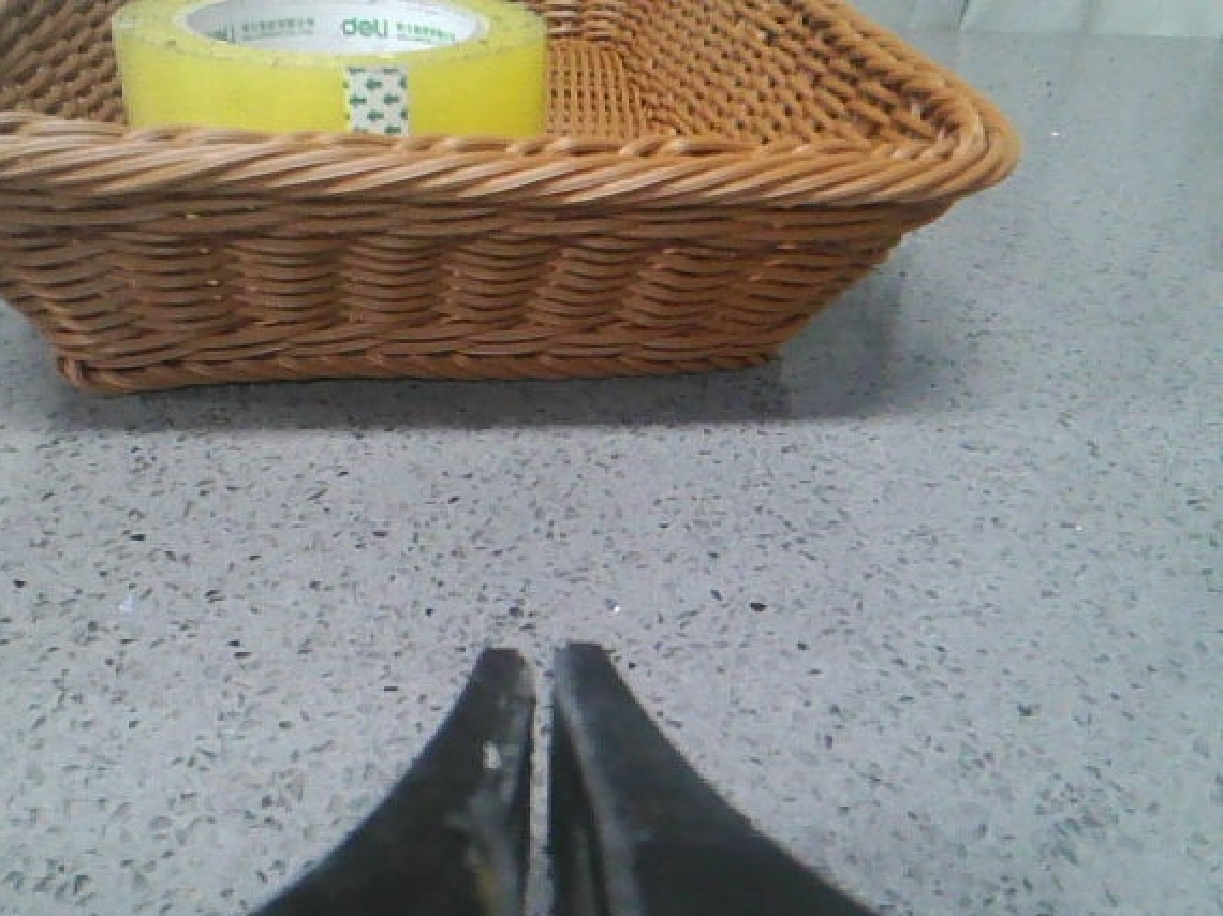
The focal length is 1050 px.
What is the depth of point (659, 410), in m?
0.25
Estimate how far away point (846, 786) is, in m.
0.16
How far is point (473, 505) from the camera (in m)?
0.21
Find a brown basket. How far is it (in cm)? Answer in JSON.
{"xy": [739, 155], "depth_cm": 19.8}
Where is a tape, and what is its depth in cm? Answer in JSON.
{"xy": [275, 65], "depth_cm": 23.4}
